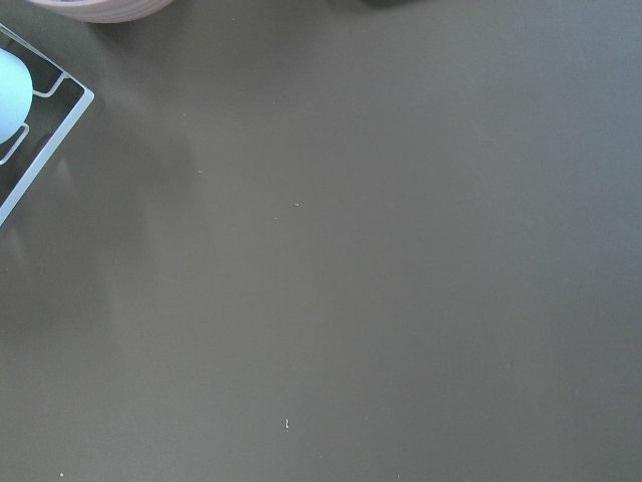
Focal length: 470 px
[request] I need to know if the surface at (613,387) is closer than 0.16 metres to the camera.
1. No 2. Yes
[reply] 1
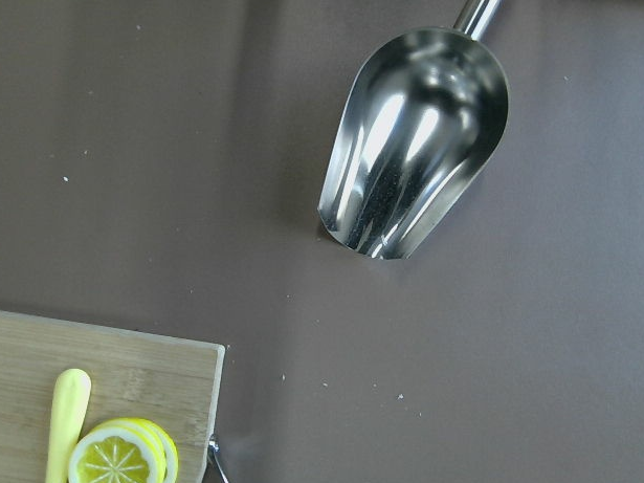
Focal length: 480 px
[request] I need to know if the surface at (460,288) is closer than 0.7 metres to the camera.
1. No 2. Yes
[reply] 2
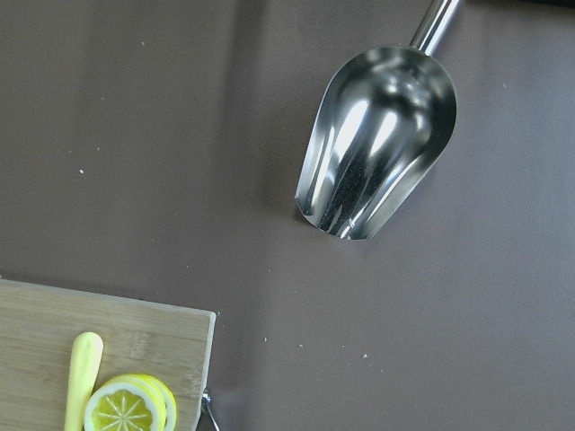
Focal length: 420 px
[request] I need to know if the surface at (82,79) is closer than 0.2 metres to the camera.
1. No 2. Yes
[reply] 1
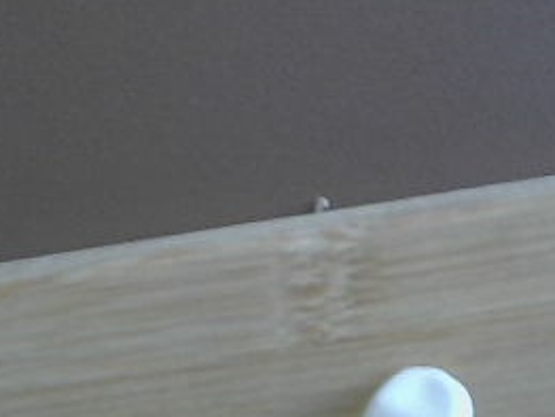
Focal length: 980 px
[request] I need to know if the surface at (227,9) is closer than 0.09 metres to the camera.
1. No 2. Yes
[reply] 1
